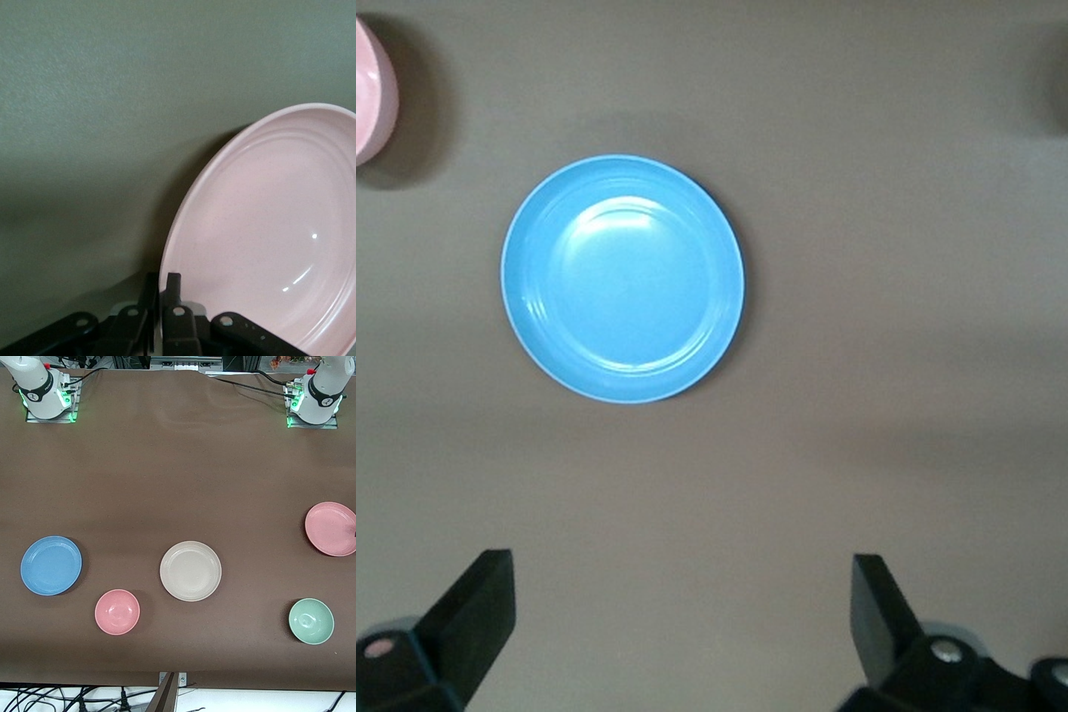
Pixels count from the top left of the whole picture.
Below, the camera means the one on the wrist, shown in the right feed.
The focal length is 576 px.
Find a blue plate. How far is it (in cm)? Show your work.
Pixel: (622, 281)
Opposite edges: (622, 155), (622, 402)
Size in pixels = 402 − 155 = 247 px
Real size ≈ 20.0 cm
Distance from the camera = focal length × real size / size in pixels = 576 × 20.0 / 247 = 46.6 cm
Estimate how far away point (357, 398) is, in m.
0.533
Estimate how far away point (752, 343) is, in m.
0.484
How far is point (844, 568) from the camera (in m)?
0.521
